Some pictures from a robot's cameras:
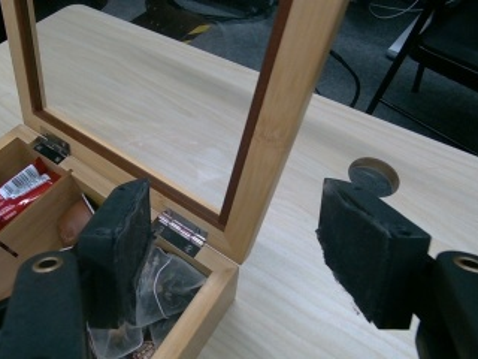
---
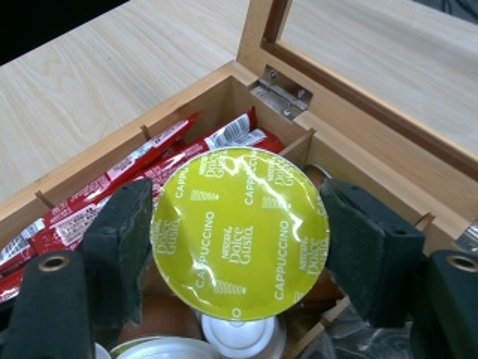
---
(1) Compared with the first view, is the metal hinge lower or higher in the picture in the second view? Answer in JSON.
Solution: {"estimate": "higher"}
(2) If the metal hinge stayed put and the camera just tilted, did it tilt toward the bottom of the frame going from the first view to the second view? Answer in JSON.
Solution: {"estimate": "yes"}
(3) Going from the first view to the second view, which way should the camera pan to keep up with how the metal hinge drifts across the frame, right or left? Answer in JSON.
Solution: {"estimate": "right"}
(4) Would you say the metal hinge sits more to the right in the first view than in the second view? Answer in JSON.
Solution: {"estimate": "no"}
